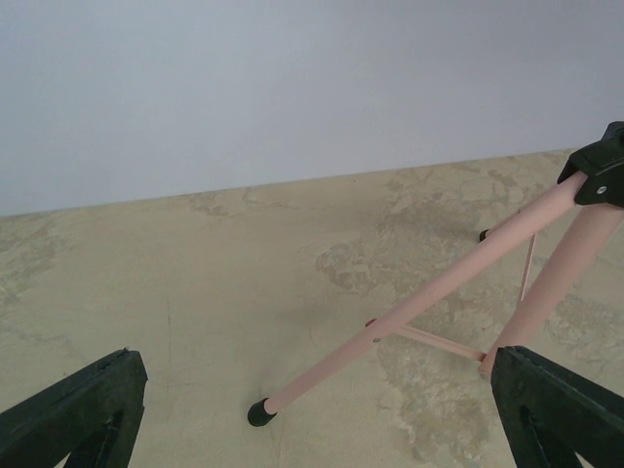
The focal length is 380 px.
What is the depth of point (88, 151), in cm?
49.6
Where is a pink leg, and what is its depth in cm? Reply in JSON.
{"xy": [597, 221], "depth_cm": 20.1}
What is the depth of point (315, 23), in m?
0.44
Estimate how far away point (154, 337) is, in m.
0.40
